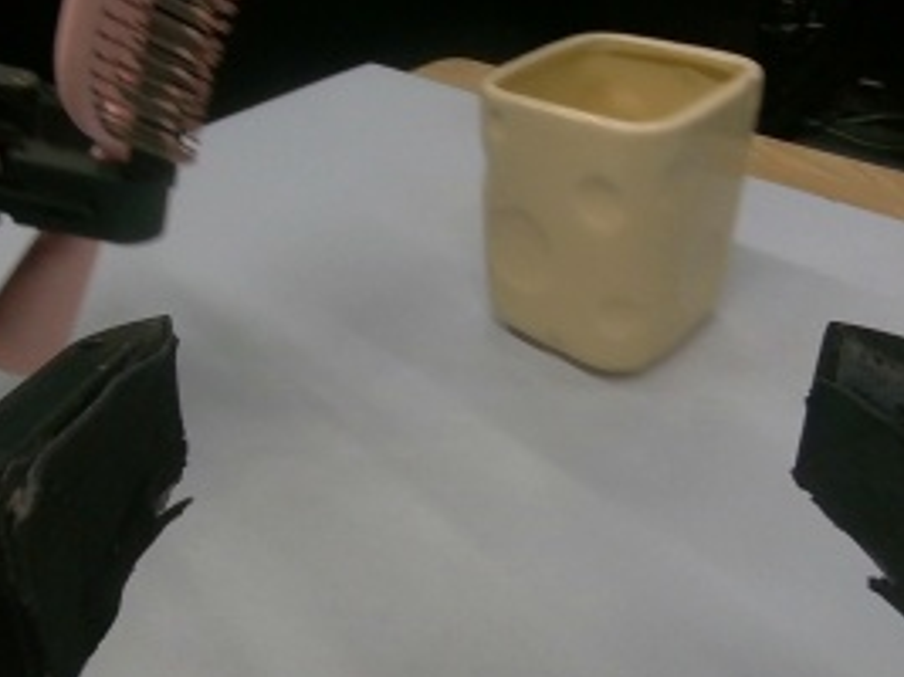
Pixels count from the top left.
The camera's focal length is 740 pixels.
Q1. Would the beige cup be too wide to fit between fingers spread 0.2 m apart?
A. Yes B. No
A1. B

Q2. hey, quick one: which side does the beige cup need to scoot toward to be centred horizontally in the picture?
A. right B. left
A2. B

